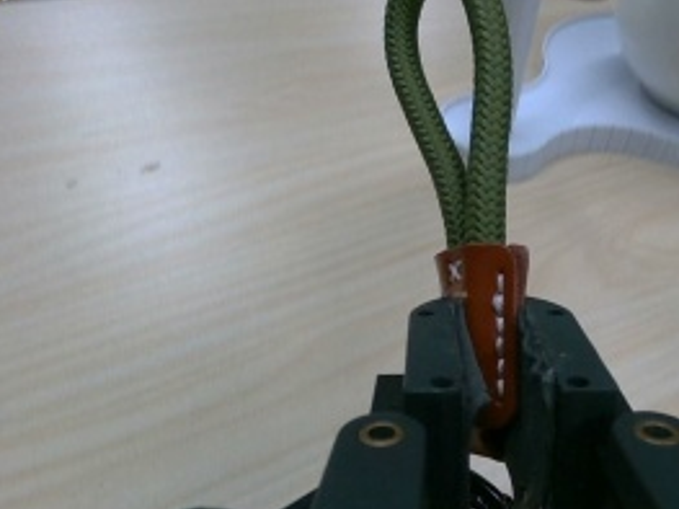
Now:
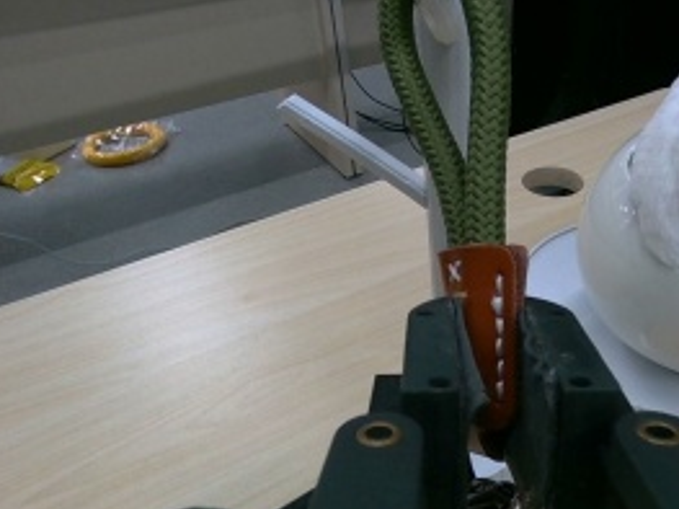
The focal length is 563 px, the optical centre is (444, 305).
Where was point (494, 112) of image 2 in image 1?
moved
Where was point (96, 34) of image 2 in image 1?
out of view
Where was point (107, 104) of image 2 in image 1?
out of view
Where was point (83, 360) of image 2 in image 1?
[126, 49]
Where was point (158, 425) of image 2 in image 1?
[206, 101]
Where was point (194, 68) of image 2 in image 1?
out of view
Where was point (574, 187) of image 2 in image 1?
out of view
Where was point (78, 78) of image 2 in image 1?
out of view
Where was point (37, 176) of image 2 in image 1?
out of view
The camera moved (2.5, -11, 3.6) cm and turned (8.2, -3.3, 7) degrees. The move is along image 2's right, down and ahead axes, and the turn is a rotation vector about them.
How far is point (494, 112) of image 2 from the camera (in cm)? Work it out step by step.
In image 1: it moved, so can't triangulate
Estimated depth ≈ 10.2 cm
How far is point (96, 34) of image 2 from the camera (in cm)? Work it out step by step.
In image 1: out of view, so can't triangulate
Estimated depth ≈ 124.6 cm
